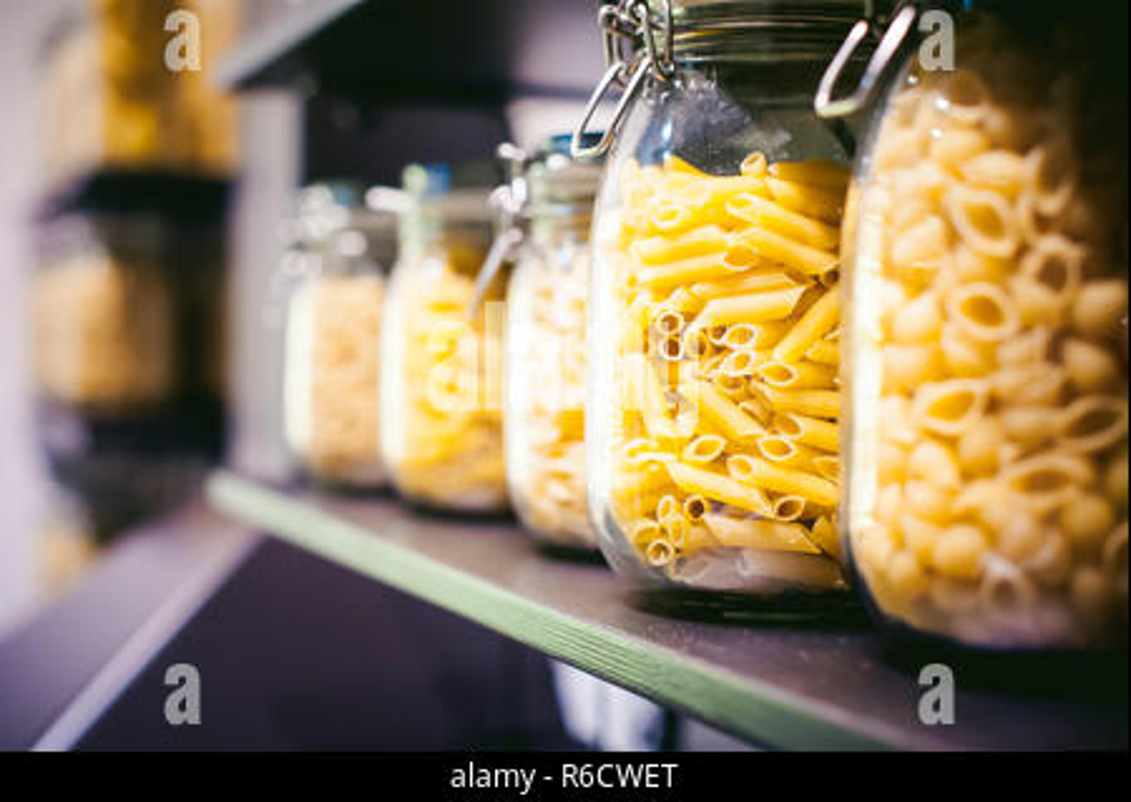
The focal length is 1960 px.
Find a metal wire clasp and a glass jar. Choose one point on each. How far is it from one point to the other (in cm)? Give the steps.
Metal wire clasp: at (508, 222), depth: about 89.9 cm
Glass jar: at (549, 348), depth: about 83.2 cm
Difference across the image: about 6.2 cm
Depth difference = 89.9 - 83.2 = 6.7 cm
Total distance = sqrt(difference across the image^2 + depth difference^2) = sqrt(6.2^2 + 6.7^2) = 9.1 cm
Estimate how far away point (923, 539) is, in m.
0.596
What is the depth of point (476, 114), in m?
1.173
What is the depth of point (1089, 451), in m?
0.579
